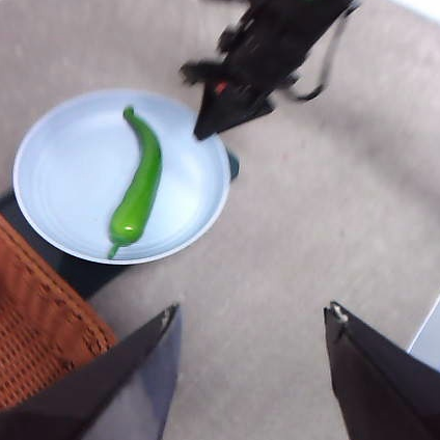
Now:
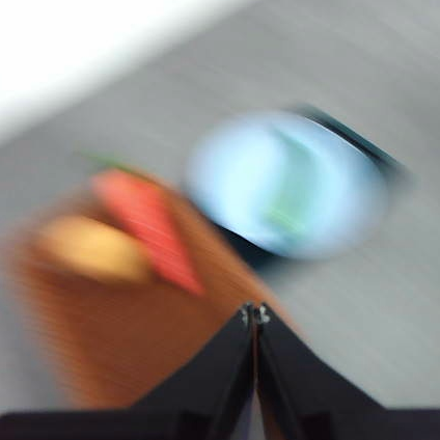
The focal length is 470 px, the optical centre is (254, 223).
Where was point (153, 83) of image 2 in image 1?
out of view
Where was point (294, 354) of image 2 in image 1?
on the gripper
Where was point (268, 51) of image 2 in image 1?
[84, 24]
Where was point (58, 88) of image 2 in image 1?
out of view
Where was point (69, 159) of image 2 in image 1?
out of view
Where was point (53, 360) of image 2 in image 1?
out of view
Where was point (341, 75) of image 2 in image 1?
[167, 56]
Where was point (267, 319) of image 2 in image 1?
on the gripper
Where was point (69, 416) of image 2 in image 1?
on the gripper
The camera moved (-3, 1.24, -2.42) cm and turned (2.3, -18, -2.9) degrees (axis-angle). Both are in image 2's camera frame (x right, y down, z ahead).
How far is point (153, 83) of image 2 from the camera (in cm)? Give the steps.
Same point in image 1: out of view, so can't triangulate
Depth by eye ≈ 77.9 cm
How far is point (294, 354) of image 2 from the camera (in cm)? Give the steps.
Same point in image 1: it moves with the camera, so can't triangulate
Depth by eye ≈ 9.8 cm
